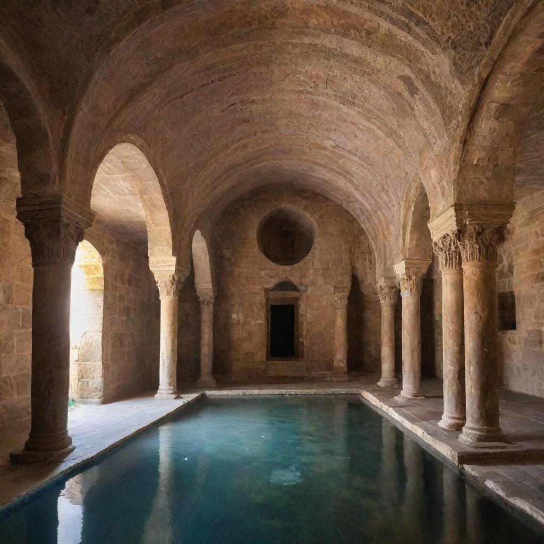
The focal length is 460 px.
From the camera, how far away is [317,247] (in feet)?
44.2

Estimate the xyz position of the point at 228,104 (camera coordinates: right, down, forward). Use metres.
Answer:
(-0.74, -2.87, 7.95)

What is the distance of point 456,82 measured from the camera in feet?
18.0

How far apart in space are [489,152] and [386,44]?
1.89 m

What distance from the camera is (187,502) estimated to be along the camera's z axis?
4188 millimetres

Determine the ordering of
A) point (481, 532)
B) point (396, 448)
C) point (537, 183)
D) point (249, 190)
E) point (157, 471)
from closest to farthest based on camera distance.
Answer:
1. point (481, 532)
2. point (157, 471)
3. point (396, 448)
4. point (537, 183)
5. point (249, 190)

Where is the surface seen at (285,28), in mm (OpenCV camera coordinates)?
(179, -3213, 6105)

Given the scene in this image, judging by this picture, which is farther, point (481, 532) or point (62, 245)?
point (62, 245)

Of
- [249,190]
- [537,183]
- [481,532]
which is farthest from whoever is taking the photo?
[249,190]

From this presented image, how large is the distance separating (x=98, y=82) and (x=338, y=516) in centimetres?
523

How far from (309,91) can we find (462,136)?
3.12 meters

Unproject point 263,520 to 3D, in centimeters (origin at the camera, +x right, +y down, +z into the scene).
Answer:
(-7, 205, 382)

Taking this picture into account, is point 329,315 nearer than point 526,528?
No

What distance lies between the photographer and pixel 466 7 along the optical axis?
189 inches

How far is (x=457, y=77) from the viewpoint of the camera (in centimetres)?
543

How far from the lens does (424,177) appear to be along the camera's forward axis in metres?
7.05

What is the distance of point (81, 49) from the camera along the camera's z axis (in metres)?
5.11

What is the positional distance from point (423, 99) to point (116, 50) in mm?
3983

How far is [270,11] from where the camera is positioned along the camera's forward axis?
580cm

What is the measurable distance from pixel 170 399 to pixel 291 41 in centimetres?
714

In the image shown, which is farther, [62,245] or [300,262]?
[300,262]

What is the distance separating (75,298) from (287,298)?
604 centimetres

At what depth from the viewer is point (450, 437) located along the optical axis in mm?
5996
